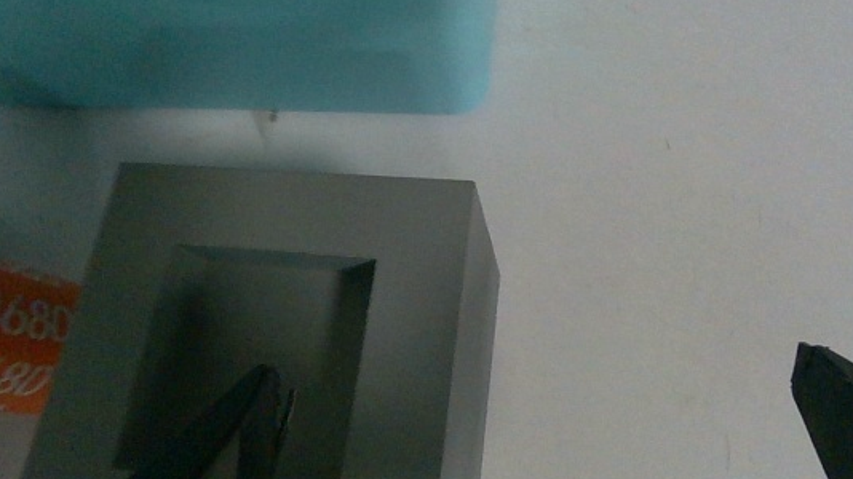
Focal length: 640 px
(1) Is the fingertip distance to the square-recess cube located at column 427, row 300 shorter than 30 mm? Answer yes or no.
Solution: no
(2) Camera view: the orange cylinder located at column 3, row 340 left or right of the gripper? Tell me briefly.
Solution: From what I can see, left.
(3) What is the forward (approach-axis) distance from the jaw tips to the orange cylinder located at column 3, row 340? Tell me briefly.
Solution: Roughly 64 mm ahead of the tips.
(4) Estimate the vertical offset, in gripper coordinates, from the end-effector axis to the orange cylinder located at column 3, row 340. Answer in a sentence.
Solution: It's 49 mm down.
